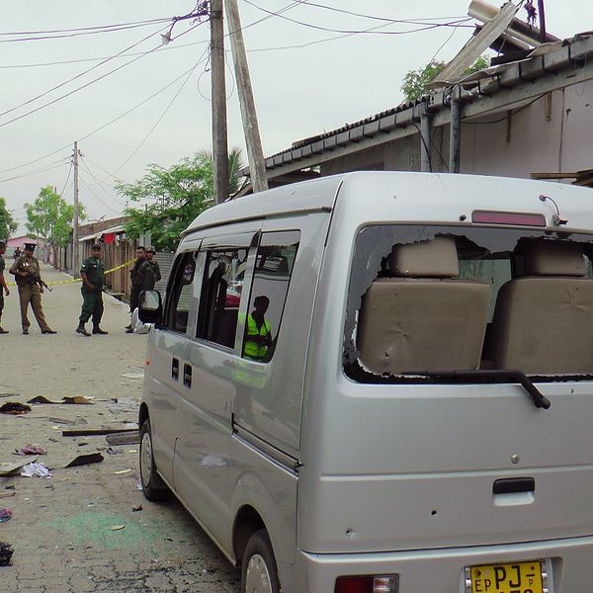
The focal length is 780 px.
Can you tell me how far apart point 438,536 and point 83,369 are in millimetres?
9914

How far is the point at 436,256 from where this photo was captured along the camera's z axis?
2.86m

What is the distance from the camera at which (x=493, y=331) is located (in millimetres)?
3104

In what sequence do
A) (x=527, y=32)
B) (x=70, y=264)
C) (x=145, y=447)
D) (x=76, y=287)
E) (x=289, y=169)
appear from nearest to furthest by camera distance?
(x=145, y=447), (x=527, y=32), (x=289, y=169), (x=76, y=287), (x=70, y=264)

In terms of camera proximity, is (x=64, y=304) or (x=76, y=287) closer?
(x=64, y=304)

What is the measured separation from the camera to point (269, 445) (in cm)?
303

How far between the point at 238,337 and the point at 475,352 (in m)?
1.16

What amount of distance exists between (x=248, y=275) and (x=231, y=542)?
1221mm

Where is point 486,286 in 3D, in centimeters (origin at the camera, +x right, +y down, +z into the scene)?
(72, -4, 294)

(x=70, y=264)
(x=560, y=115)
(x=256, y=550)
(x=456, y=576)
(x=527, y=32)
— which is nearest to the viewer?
(x=456, y=576)

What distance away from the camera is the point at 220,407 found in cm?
371

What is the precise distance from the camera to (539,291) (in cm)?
302

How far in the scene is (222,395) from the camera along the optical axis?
368 centimetres

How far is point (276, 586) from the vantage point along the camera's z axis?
2961mm

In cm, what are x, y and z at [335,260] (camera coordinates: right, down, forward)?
(14, -13, 273)

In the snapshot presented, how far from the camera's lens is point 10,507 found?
18.0 feet

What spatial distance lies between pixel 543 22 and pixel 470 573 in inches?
373

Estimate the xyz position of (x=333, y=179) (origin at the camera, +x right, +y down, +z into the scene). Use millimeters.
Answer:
(141, -445, 2949)

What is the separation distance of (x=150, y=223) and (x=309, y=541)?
24.1 meters

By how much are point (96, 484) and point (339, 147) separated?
7749 mm

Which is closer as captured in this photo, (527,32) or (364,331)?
(364,331)

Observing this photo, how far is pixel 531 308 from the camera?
9.91 feet

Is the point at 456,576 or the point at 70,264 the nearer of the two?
the point at 456,576
